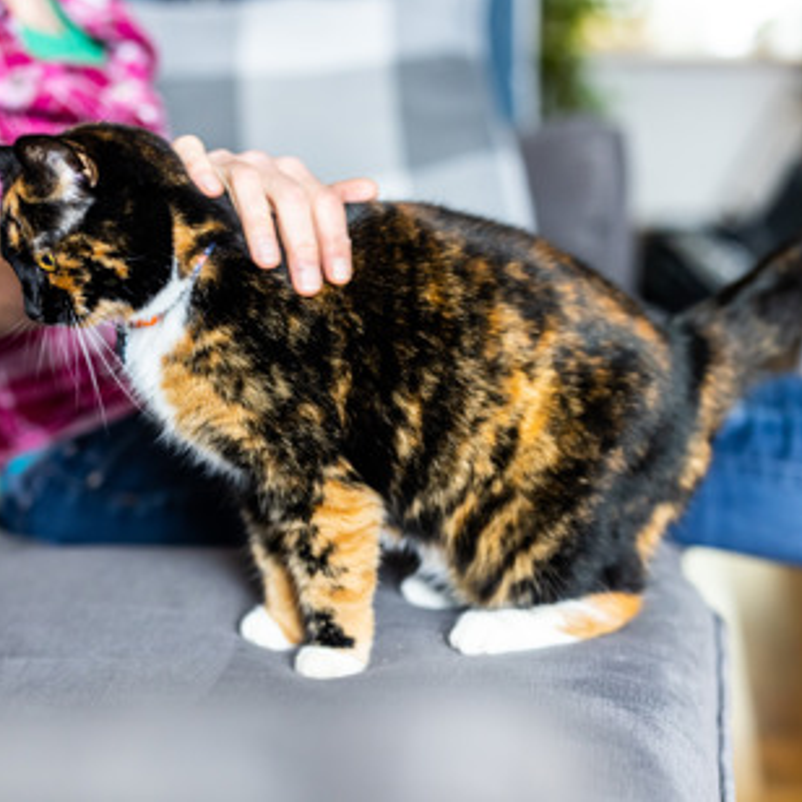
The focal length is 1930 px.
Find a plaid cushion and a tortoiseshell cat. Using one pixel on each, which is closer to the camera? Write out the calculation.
Plaid cushion: at (350, 82), depth ≈ 175.0 cm
Tortoiseshell cat: at (410, 391), depth ≈ 116.6 cm
Comparison: 116.6 < 175.0
Closer to the camera: tortoiseshell cat
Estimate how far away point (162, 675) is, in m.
1.160
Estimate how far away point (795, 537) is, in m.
1.439
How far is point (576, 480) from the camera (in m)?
1.175
